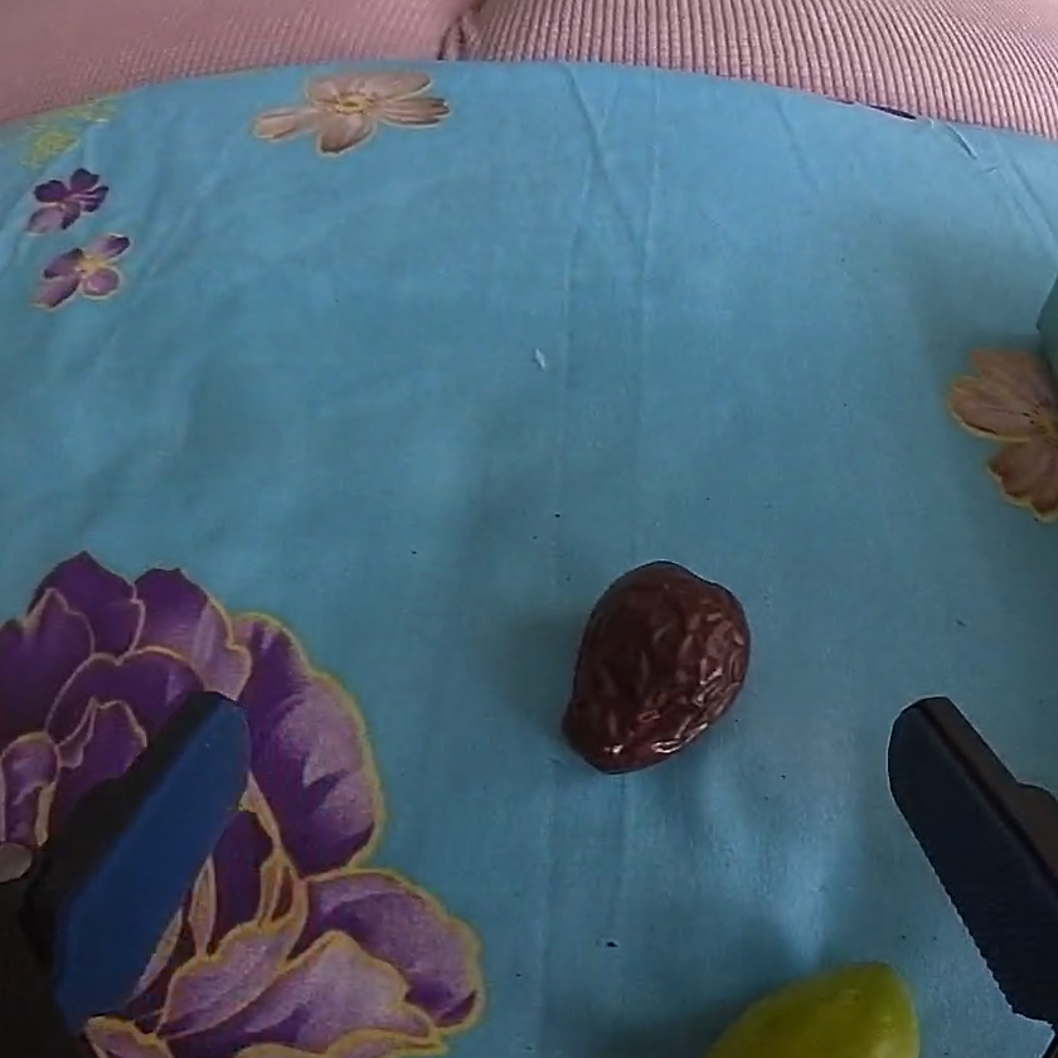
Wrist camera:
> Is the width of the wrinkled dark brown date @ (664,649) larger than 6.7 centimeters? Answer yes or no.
no
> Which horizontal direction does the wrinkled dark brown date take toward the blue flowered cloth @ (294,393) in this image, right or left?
left
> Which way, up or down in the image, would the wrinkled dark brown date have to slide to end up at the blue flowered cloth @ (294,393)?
up
